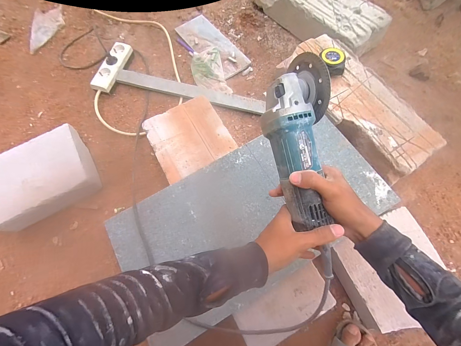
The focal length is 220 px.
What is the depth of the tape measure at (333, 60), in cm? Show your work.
Edges: (332, 47), (332, 76)
True span ~ 8.1 cm
Span in pixels = 76 - 47 = 29 px
Distance from the camera = focal length * true span / span in pixels = 220 * 8.1 / 29 = 61.4 cm
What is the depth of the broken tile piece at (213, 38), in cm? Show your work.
Edges: (186, 21), (241, 72)
True span ~ 27.0 cm
Span in pixels = sqrt((241 - 186)**2 + (72 - 21)**2) = 75 px
Distance from the camera = focal length * true span / span in pixels = 220 * 27.0 / 75 = 79.2 cm
